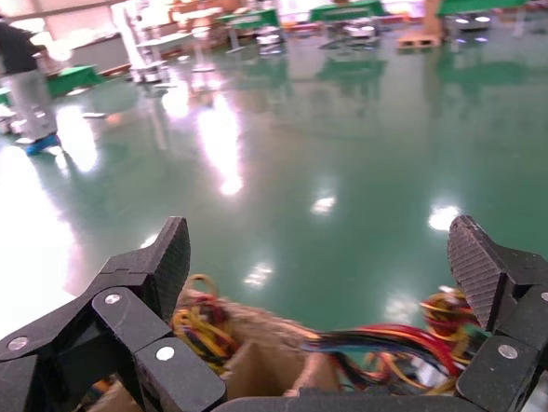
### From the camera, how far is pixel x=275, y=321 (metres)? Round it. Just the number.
0.41

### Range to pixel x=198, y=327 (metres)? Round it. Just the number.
0.41

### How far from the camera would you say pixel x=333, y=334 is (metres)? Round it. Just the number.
0.32

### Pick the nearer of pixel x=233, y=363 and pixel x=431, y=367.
pixel x=431, y=367

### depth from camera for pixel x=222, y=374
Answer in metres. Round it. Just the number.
0.40

